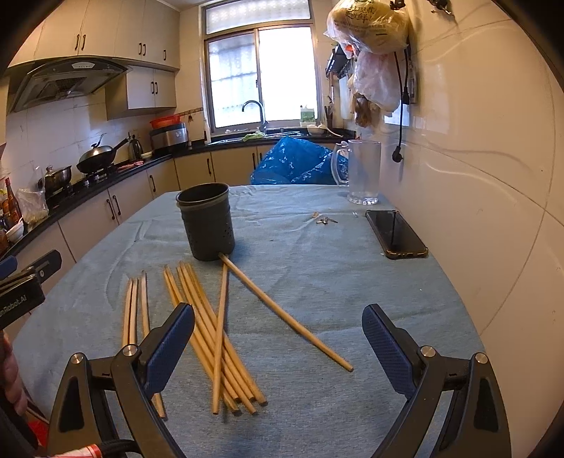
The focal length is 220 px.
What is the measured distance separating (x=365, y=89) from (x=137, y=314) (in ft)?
2.80

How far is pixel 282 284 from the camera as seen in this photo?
0.27 metres

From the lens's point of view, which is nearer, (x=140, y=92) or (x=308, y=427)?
(x=308, y=427)

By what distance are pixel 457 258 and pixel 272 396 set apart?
1.450ft

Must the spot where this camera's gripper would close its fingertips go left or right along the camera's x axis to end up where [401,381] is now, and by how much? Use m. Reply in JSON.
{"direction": "right", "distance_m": 0.046}

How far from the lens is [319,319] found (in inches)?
8.63

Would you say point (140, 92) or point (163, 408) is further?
point (140, 92)

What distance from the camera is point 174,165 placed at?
1581 mm

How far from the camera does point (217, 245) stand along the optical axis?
314 mm

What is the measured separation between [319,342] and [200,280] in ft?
0.59

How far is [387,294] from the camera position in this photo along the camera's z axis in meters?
0.24

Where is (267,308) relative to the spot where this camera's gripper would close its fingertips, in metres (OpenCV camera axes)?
(-0.014, 0.037, 0.109)

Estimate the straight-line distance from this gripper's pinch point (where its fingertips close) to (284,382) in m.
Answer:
0.09

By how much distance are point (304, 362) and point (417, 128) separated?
656 millimetres

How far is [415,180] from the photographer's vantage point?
53.4 cm

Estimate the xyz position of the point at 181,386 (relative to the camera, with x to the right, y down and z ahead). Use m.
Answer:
(-0.089, 0.131, 0.151)

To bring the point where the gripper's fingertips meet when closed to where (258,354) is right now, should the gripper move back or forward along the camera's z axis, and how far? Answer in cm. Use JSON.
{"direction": "forward", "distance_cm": 5.7}

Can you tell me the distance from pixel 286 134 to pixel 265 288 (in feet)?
5.41

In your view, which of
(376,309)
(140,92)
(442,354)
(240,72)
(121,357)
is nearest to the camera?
(121,357)

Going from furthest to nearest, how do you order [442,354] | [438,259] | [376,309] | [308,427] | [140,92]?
[140,92] > [438,259] > [442,354] > [308,427] > [376,309]

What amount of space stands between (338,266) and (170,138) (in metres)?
1.74

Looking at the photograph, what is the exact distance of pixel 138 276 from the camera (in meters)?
0.29

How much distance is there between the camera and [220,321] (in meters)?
0.21

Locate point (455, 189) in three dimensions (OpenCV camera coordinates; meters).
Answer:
(0.385, -0.117, 0.342)

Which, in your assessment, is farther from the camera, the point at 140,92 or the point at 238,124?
the point at 238,124

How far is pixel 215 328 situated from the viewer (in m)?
0.21

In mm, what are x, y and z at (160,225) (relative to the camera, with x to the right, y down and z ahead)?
(-274, -42, 450)
